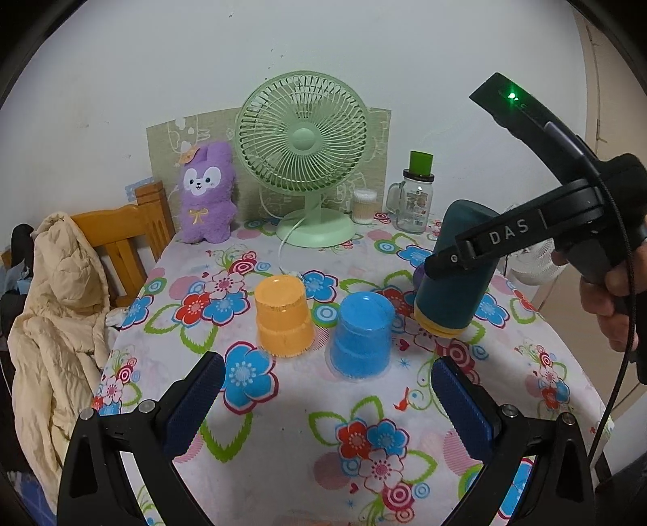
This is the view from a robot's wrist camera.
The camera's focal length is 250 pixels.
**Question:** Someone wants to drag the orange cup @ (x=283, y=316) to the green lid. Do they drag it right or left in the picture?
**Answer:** right

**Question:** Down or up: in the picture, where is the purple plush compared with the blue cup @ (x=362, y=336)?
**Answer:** up

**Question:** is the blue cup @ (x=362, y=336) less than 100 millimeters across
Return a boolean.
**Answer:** True

